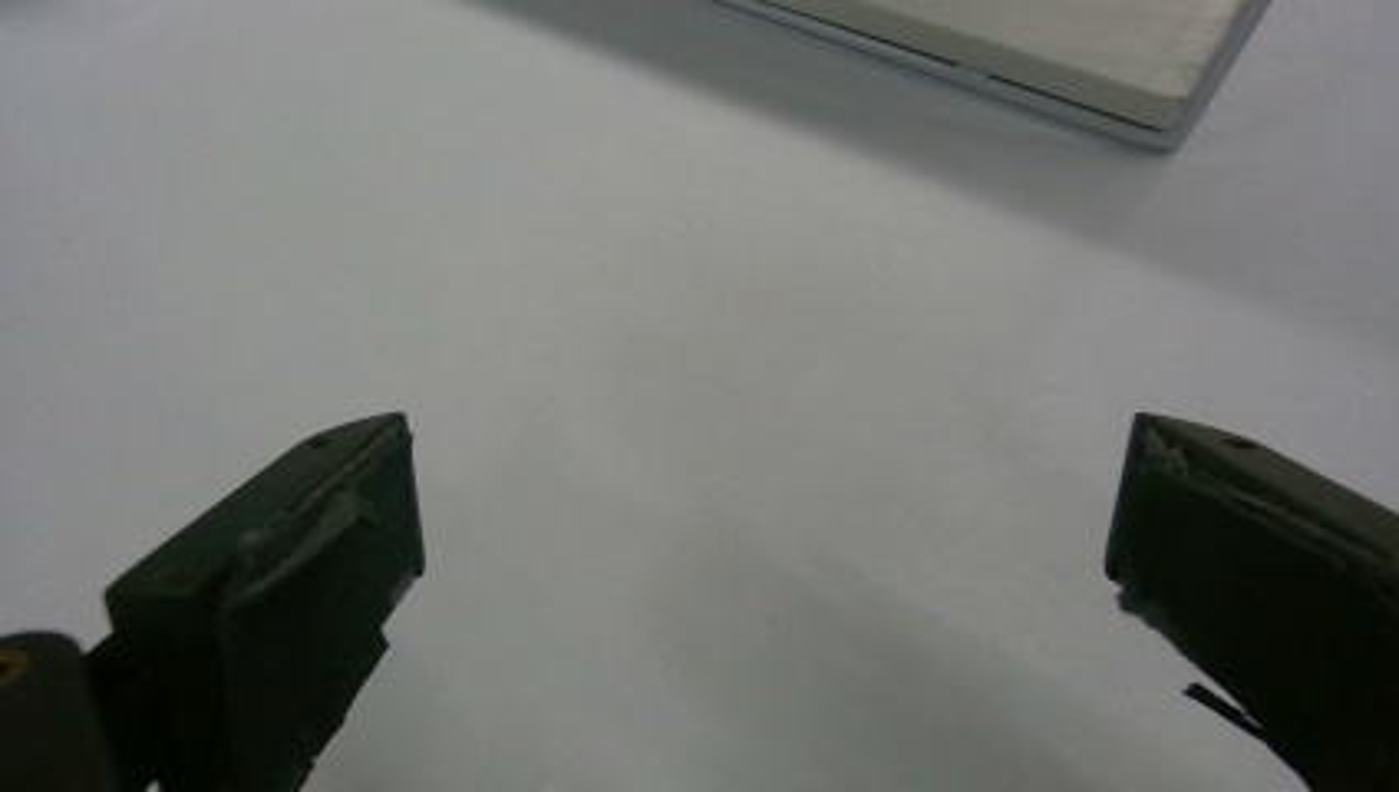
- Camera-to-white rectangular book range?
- 189 millimetres
